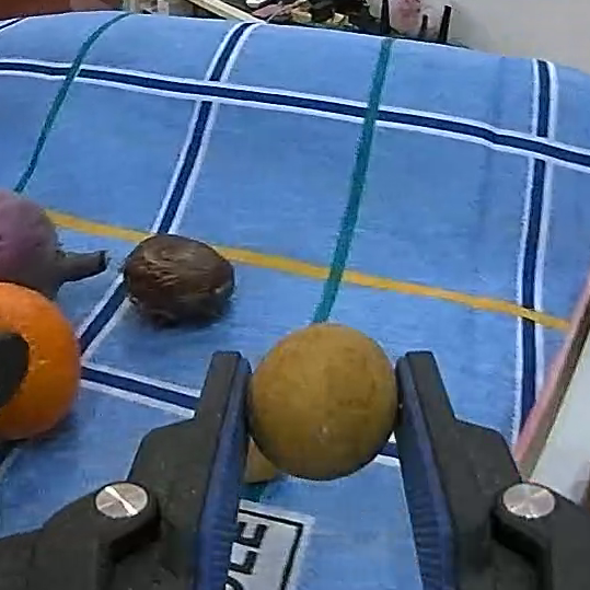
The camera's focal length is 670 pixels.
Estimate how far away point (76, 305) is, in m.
0.244
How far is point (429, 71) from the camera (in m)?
0.313
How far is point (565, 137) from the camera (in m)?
0.289
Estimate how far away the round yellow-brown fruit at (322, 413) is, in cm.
11.4
